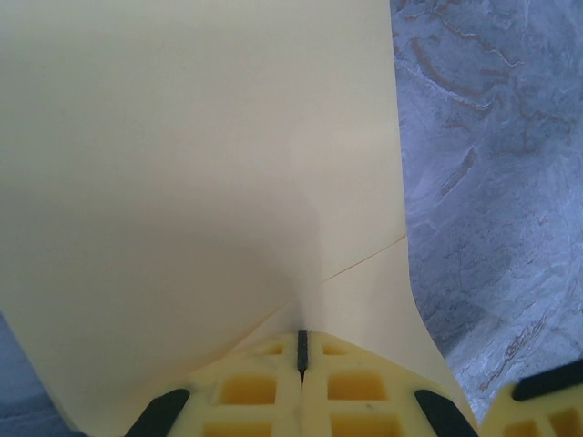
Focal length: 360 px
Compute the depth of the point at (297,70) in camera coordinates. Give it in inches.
Approx. 3.1 inches.

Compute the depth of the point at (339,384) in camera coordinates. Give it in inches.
Approx. 2.8 inches.

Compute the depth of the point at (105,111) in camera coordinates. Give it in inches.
Approx. 2.3 inches.

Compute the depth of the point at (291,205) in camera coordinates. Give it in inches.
Approx. 3.4 inches.

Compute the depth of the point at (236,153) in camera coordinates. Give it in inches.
Approx. 2.9 inches.

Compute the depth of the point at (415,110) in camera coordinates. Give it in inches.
Approx. 4.2 inches.

